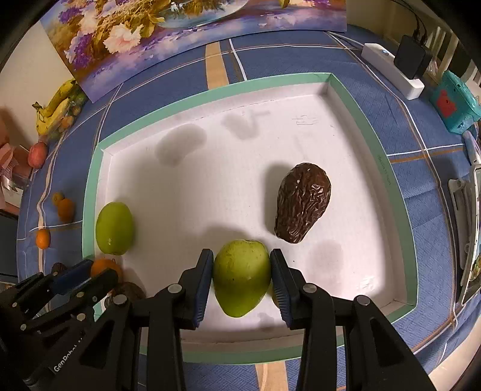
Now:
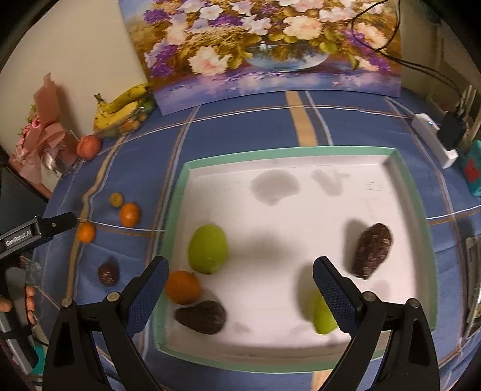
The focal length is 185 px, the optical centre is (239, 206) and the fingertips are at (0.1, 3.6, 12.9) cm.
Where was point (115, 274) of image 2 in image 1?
[63, 270]
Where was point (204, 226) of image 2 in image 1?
[106, 206]
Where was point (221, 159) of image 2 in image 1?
[126, 130]
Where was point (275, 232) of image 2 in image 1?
[179, 195]
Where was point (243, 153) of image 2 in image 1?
[144, 117]
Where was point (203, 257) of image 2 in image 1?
[106, 239]
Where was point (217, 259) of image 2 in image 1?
[121, 238]
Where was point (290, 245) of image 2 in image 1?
[195, 208]
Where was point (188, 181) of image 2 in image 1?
[103, 161]
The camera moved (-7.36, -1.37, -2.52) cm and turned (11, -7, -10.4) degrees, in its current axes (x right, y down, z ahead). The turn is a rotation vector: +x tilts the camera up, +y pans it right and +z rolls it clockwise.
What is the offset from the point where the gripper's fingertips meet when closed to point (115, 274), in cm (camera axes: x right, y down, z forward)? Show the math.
In image 1: (63, 270)
Lens distortion: too large to triangulate
Depth by eye ≈ 20.0 cm
Right of the camera ≈ -17.1 cm
Down from the camera ≈ 9.3 cm
From the fingertips = (right, down, depth) − fingertips = (-17.1, 9.3, 20.0) − (0.1, 3.6, 12.9) = (-17.2, 5.7, 7.1) cm
Would the fingertips close on that exact spot? no
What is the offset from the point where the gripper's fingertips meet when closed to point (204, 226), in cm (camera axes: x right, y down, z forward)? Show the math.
In image 1: (106, 206)
Lens distortion: too large to triangulate
Depth by eye ≈ 18.1 cm
Right of the camera = (x − centre x) × depth ÷ focal length = (204 − 239) × 18.1 ÷ 185 = -3.4 cm
Down from the camera = (y − centre y) × depth ÷ focal length = (226 − 206) × 18.1 ÷ 185 = 2.0 cm
From the fingertips = (right, down, depth) − fingertips = (-3.4, 2.0, 18.1) − (0.1, 3.6, 12.9) = (-3.5, -1.6, 5.2) cm
Would the fingertips close on that exact spot? no
